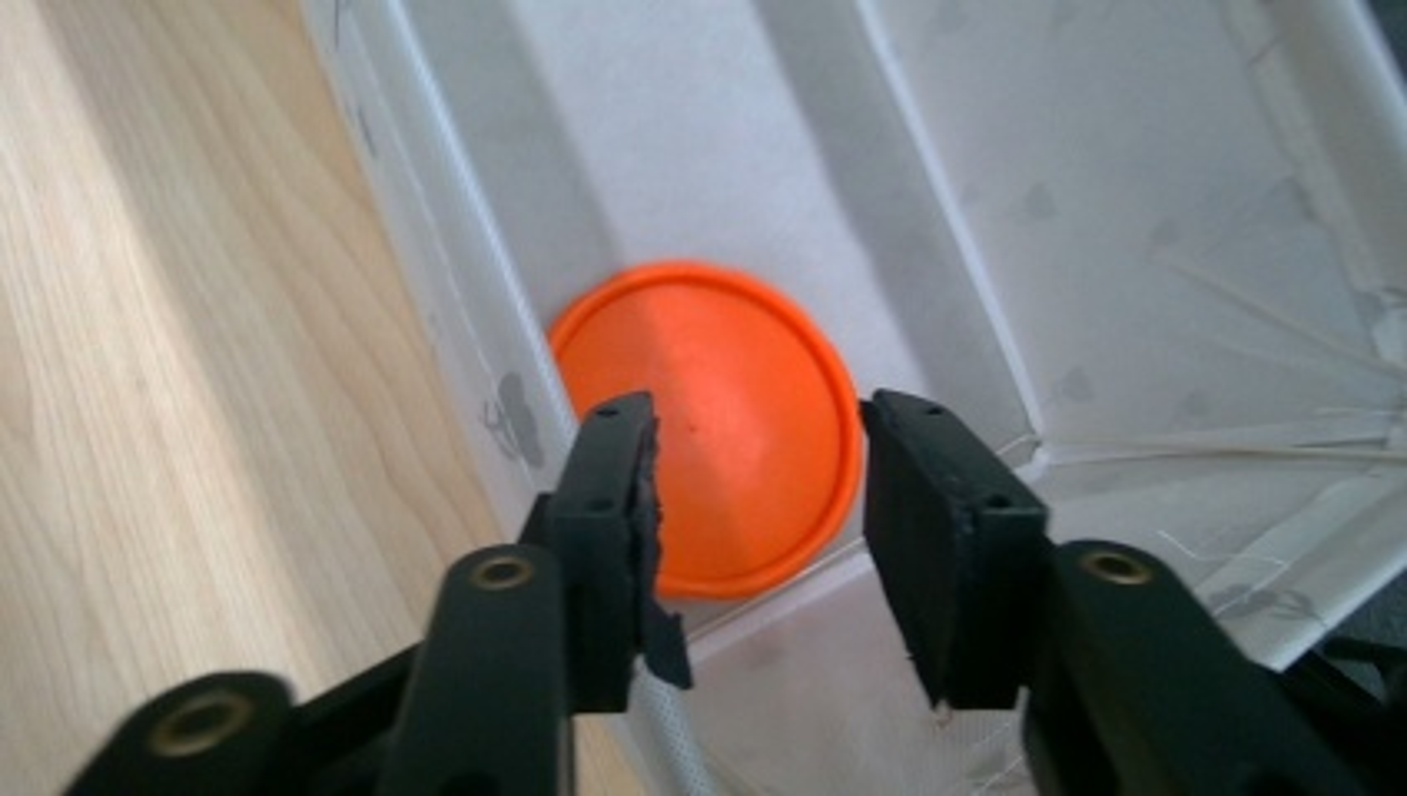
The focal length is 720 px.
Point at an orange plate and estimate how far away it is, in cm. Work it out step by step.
Position in the image: (685, 333)
Edge pixels: (652, 266), (795, 569)
Apparent size = sqrt((795 - 652)^2 + (569 - 266)^2) = 335 px
True size: about 14.4 cm
Distance from the camera = focal length * true size / apparent size = 720 * 14.4 / 335 = 30.9 cm
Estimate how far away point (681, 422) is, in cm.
31.2
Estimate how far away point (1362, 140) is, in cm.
23.0
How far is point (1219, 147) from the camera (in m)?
0.27
